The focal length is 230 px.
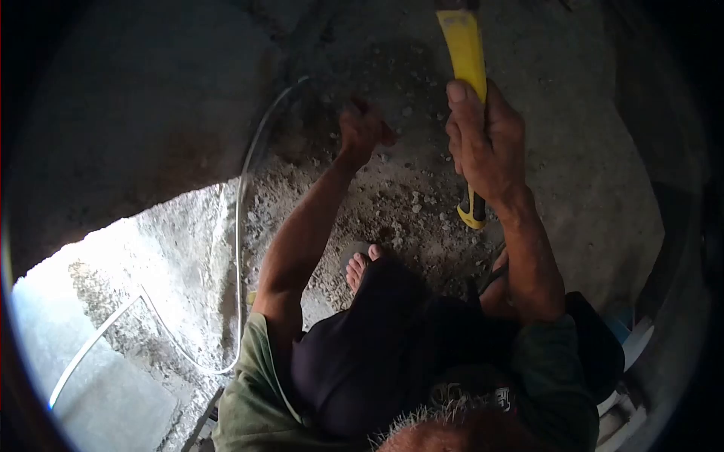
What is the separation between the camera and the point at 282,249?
291mm

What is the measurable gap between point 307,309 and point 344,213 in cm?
30.3

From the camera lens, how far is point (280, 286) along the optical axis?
275 millimetres

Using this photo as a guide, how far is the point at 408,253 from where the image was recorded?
561 millimetres

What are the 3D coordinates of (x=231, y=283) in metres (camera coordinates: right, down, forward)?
(-0.396, 0.147, 0.617)

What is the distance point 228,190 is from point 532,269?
0.625 meters

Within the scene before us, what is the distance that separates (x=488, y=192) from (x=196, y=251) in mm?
786

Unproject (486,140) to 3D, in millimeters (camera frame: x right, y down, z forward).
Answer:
(97, -74, 152)

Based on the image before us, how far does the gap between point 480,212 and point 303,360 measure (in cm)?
26.4

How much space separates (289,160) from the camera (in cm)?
50.2

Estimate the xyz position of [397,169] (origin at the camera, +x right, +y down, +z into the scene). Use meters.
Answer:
(0.078, -0.150, 0.506)

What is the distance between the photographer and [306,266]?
30.9cm

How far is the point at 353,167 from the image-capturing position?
35.5 centimetres

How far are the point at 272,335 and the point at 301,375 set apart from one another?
5.9cm

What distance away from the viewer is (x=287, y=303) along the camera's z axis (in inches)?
10.31

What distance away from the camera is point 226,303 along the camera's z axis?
63.2 cm

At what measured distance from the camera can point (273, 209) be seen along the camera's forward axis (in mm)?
549
